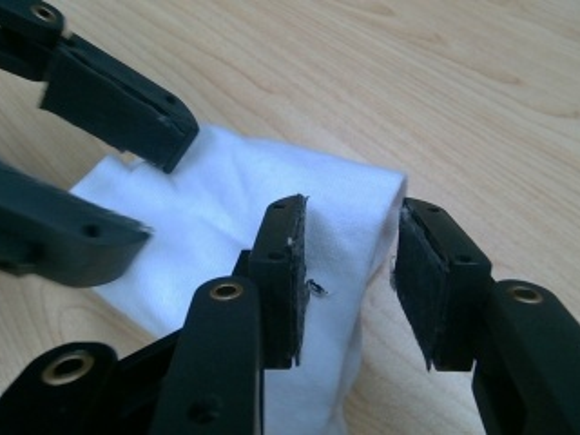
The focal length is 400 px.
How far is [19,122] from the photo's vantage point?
0.201m

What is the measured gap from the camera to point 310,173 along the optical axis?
0.104m

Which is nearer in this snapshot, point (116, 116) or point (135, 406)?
point (135, 406)

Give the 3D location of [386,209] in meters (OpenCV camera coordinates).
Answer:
(0.024, -0.002, 0.097)

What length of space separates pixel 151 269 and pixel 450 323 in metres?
0.081

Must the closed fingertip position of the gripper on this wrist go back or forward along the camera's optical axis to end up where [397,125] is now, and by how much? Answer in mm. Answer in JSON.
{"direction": "forward", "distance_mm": 74}

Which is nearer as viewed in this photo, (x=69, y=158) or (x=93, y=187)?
(x=93, y=187)

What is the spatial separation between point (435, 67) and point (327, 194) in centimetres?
14.4

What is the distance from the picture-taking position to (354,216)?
97mm

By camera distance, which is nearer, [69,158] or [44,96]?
[44,96]

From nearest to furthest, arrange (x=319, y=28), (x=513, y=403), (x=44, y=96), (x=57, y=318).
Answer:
(x=513, y=403)
(x=44, y=96)
(x=57, y=318)
(x=319, y=28)

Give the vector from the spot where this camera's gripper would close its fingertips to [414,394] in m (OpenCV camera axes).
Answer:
(0.024, 0.052, 0.016)

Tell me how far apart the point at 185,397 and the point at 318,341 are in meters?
0.051

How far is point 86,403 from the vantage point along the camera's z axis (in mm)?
52

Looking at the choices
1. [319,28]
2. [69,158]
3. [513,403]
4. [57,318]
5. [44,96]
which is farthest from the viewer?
[319,28]

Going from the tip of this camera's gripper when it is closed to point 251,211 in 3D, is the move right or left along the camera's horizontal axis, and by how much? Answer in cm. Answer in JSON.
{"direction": "left", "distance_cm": 2.7}

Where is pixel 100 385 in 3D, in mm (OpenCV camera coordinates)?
(-25, 23, 55)

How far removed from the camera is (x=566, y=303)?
13.7cm

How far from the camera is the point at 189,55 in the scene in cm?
21.9

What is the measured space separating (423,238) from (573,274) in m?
0.103

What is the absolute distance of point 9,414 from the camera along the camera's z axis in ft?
0.168

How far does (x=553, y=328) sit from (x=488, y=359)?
0.014 meters

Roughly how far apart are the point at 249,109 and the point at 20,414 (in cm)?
16.5

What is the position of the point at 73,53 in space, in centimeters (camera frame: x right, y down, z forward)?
(-5.8, -4.4, 11.0)

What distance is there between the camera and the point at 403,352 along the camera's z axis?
0.134 m

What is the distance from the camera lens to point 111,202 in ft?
0.418

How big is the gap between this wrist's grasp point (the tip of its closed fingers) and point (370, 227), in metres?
0.016
